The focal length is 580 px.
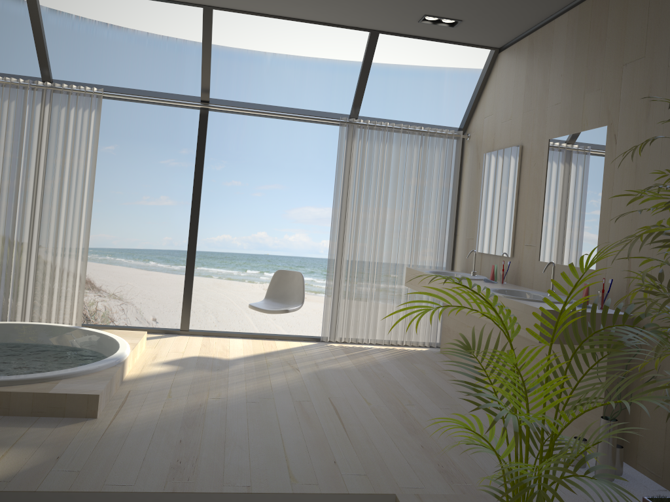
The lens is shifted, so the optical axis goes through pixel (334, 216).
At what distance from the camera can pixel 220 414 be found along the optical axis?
3238mm

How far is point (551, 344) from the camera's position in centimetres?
171

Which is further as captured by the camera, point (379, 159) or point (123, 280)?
point (123, 280)

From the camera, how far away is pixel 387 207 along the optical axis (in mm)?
5388

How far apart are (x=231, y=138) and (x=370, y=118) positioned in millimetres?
10405

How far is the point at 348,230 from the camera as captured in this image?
17.6 ft

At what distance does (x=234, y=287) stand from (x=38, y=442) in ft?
42.2

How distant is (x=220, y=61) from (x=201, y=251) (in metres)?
5.04

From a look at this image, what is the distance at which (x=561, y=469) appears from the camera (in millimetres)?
1558

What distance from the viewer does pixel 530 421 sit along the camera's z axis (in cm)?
165

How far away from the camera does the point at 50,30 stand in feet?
44.4

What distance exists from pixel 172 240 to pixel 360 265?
10651 mm

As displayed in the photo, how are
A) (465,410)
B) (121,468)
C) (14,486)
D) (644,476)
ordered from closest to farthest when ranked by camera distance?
(14,486) → (121,468) → (644,476) → (465,410)

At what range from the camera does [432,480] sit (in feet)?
8.61

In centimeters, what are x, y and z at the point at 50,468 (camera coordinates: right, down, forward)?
(-118, 105, 241)

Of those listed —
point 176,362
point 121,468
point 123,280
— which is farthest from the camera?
point 123,280

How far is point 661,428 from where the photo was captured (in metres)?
2.82

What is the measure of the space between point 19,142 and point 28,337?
5.49 feet

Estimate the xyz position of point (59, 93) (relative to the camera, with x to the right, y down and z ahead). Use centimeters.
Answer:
(-236, -106, 496)

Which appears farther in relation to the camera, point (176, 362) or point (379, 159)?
point (379, 159)

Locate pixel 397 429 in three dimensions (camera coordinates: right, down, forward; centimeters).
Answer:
(35, 120, 326)

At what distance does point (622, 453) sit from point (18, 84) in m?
5.07
